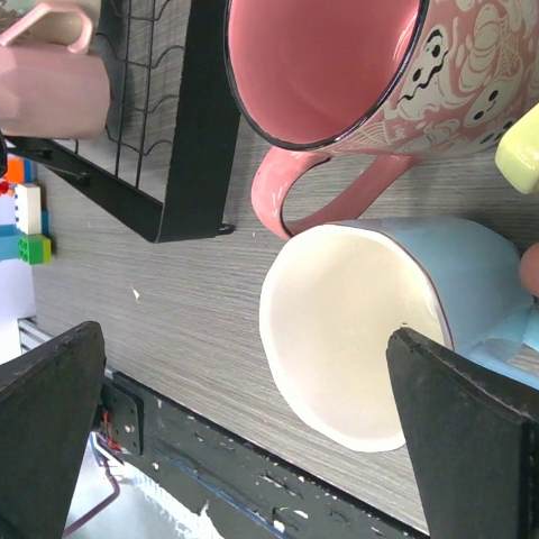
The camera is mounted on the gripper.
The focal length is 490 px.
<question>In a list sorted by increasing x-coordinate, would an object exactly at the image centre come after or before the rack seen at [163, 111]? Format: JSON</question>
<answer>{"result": "after"}</answer>
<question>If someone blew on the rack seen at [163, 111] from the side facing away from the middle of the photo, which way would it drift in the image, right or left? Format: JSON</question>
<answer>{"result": "right"}</answer>
